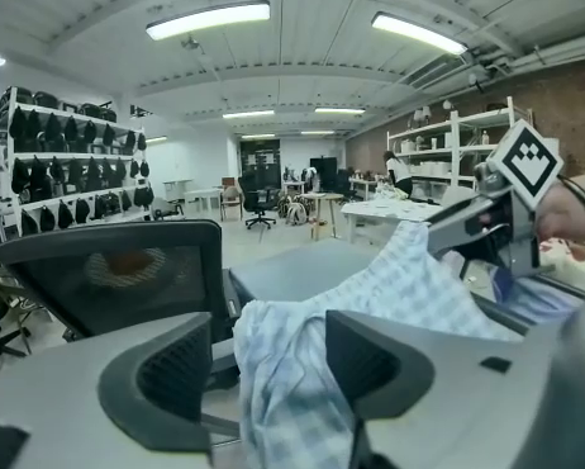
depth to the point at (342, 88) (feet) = 11
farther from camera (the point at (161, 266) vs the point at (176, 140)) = point at (176, 140)
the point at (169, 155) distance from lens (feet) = 13
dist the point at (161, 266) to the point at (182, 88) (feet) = 13
